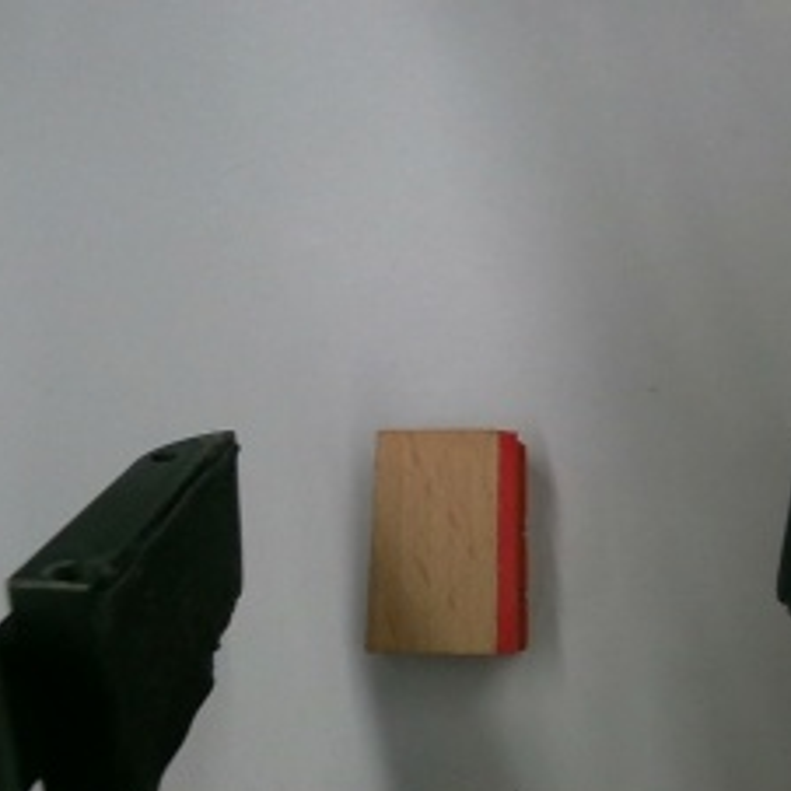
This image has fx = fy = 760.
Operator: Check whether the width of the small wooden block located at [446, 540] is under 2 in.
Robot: yes
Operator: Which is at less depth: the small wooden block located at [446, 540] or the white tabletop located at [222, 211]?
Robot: the small wooden block
